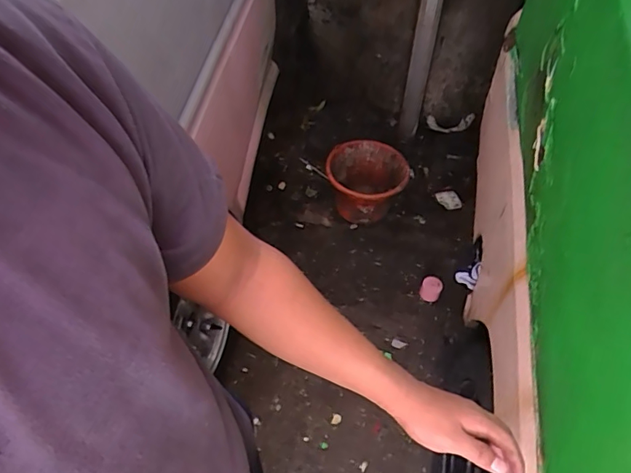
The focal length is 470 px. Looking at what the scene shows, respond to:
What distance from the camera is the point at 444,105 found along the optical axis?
69.36 inches

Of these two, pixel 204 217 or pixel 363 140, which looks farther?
pixel 363 140

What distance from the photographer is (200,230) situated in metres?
0.341

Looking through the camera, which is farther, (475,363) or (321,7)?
(321,7)

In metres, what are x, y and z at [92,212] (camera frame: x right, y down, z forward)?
(-0.103, -0.011, 0.219)

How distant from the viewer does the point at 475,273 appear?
3.105ft

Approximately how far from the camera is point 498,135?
1.096m

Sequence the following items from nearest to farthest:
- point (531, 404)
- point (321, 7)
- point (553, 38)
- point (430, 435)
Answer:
point (430, 435)
point (531, 404)
point (553, 38)
point (321, 7)

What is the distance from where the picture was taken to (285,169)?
68.71 inches

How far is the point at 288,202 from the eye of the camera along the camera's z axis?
167.6 centimetres

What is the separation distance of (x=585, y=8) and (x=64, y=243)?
62.9cm

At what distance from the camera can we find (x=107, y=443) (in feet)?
0.747

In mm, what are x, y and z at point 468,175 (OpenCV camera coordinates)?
(533, -213, 1652)

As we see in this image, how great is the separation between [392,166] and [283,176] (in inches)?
15.66

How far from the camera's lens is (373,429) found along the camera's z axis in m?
1.267

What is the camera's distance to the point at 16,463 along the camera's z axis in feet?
0.628

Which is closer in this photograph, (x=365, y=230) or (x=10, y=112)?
(x=10, y=112)

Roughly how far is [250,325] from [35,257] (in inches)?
10.80

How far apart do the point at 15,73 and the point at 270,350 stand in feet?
1.102

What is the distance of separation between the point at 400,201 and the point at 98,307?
1519 mm

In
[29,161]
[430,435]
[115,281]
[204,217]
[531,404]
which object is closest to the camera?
[29,161]

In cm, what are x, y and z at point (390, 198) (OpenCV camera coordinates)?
(23.5, -11.9, 148.8)

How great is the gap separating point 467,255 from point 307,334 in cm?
119.8
